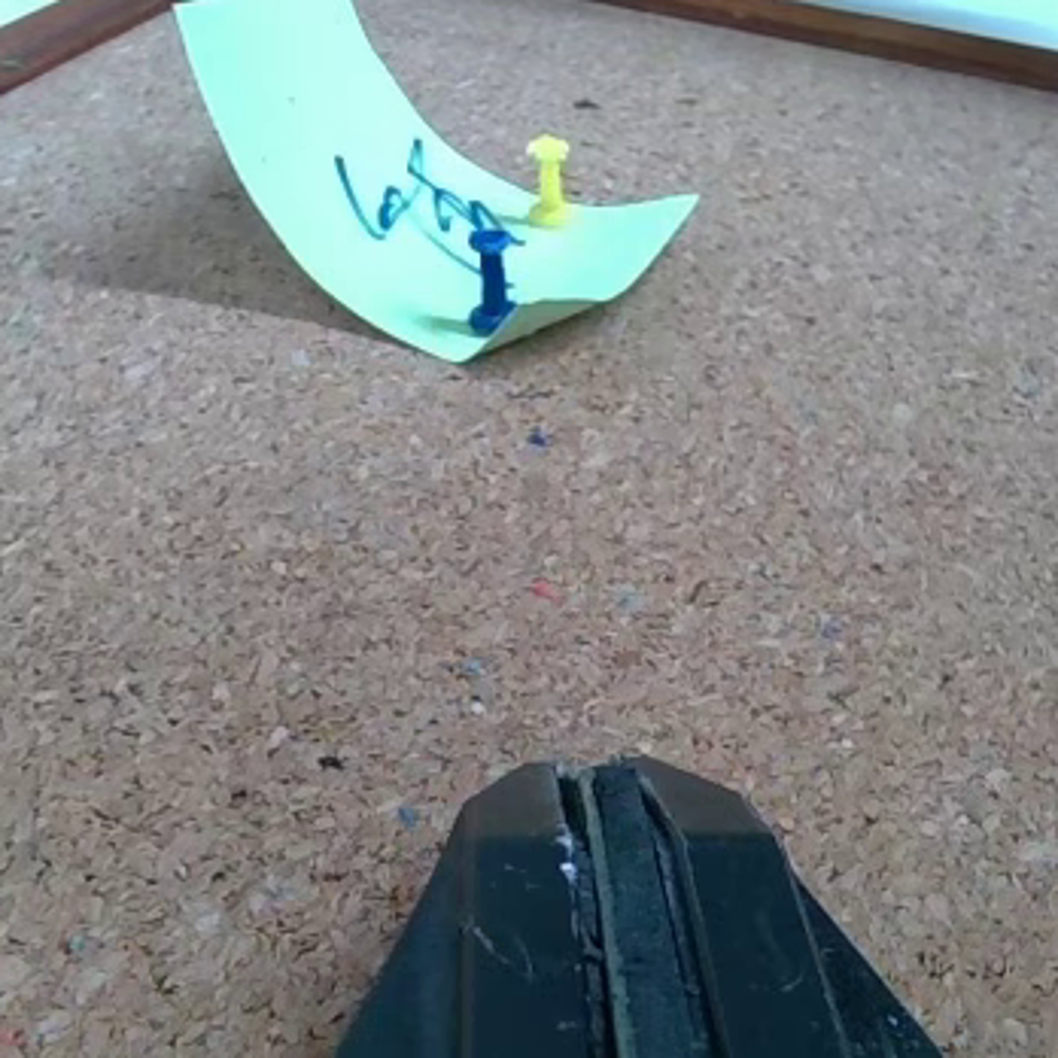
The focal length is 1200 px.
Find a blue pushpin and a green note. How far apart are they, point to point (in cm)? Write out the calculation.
Blue pushpin: pixel (490, 241), depth ≈ 18.7 cm
Green note: pixel (375, 205), depth ≈ 18.6 cm
Offset across the image ≈ 1.9 cm
Depth offset = 18.7 − 18.6 = 0.1 cm
Straight-line distance = √(offset across the image² + depth offset²) = √(1.9² + 0.1²) = 1.9 cm
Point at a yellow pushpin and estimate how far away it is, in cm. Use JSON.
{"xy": [551, 150], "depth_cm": 18.9}
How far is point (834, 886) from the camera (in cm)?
10.9
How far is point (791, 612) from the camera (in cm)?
13.5
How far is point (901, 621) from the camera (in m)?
0.134
